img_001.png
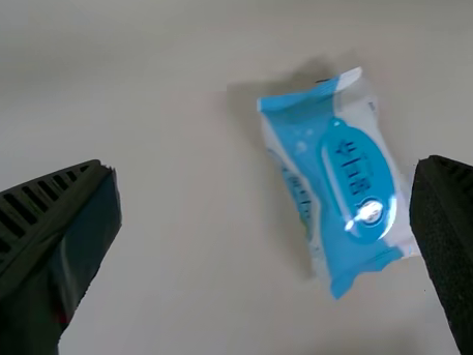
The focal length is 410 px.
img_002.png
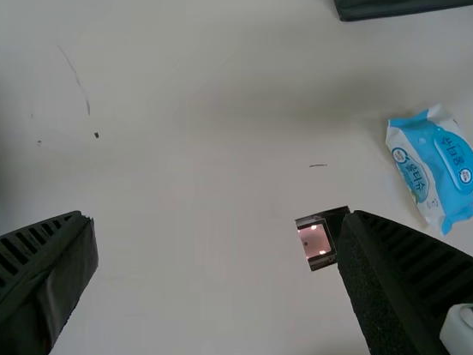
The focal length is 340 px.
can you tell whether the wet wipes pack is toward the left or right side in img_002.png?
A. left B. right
B
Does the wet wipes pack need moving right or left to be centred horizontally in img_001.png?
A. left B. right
A
